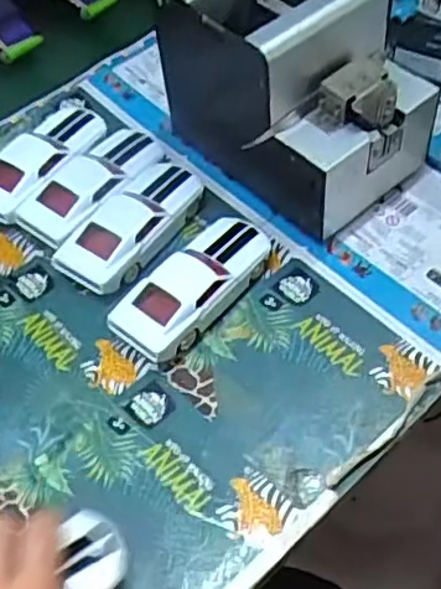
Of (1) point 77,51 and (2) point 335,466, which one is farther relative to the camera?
(1) point 77,51

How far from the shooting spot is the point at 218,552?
42.0 centimetres

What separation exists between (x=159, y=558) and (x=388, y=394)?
0.18 meters

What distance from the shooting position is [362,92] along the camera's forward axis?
0.49 m

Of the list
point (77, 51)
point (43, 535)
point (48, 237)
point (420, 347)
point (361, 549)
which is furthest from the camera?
point (361, 549)

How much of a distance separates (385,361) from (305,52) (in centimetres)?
21.5

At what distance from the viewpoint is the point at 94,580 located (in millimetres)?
397

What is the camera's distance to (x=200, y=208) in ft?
1.91

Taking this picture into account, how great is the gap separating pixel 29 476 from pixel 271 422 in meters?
0.16

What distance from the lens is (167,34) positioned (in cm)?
54.6

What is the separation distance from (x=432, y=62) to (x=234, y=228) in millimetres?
229

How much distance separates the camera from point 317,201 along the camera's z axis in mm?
515

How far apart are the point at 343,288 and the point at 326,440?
124mm

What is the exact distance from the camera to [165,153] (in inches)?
24.01

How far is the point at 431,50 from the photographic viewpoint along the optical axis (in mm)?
616

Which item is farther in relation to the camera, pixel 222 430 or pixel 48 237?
pixel 48 237

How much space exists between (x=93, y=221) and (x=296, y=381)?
7.76 inches

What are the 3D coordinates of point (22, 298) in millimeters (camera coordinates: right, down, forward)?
(-151, 3, 547)

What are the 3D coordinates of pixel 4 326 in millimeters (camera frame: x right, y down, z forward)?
(-160, 24, 530)

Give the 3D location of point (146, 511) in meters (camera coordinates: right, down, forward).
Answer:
(-0.046, 0.135, 0.439)

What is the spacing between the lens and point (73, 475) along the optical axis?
0.46m

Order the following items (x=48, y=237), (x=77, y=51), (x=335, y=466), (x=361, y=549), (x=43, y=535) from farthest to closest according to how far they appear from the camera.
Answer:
(x=361, y=549), (x=77, y=51), (x=48, y=237), (x=335, y=466), (x=43, y=535)

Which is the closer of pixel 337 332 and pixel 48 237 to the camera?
pixel 337 332
